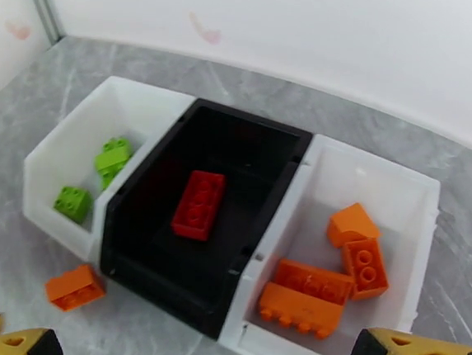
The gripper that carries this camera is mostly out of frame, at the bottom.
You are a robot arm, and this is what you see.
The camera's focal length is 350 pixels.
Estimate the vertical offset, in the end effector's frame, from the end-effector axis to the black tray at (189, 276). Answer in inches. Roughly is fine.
down: 5 inches
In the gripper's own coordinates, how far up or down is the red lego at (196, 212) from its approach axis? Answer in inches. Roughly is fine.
down: 3 inches
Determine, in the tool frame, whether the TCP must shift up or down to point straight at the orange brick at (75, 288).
down
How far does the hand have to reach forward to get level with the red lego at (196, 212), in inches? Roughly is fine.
8 inches
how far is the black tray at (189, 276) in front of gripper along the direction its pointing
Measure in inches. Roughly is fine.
7 inches
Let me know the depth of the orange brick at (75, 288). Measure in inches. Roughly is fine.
11 inches
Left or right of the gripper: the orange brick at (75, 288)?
left
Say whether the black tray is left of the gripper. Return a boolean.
true
